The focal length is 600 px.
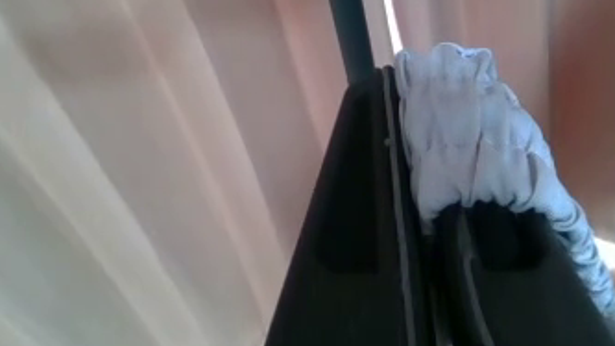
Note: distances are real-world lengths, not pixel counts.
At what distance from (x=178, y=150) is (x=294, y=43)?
194mm

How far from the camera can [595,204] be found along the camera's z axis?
3.344 feet

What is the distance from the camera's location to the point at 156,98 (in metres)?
0.656

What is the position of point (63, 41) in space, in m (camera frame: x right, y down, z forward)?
(-0.233, -0.127, 0.589)

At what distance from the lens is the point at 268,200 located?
2.648 feet

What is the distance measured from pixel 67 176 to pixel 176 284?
260 mm

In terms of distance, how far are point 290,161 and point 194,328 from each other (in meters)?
0.383

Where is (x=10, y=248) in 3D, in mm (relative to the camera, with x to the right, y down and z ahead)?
(-359, 90, 774)

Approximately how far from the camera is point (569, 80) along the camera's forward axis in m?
0.781

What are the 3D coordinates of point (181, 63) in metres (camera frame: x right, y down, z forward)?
(-0.128, -0.114, 0.629)

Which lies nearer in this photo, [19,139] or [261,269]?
[19,139]

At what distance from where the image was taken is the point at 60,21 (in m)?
0.573

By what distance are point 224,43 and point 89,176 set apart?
0.235 metres

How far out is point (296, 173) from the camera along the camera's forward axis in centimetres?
78.6

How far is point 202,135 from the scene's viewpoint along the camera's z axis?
2.314 feet

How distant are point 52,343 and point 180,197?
0.345 m

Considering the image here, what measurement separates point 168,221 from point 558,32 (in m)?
0.552

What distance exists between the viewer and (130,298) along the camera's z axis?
0.900 meters

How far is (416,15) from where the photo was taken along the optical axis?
25.01 inches
